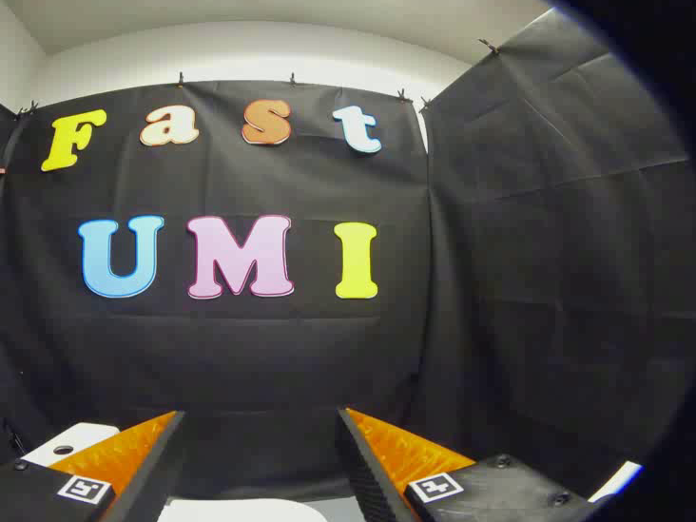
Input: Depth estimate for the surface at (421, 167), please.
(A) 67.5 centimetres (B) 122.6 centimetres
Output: B
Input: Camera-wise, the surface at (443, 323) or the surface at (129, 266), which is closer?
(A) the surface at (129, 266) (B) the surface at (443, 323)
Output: A
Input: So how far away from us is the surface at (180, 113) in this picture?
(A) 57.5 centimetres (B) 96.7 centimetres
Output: B
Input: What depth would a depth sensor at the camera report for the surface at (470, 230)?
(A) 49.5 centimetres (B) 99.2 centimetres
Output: B
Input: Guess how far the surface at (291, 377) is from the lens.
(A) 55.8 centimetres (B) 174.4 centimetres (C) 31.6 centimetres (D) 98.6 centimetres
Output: D
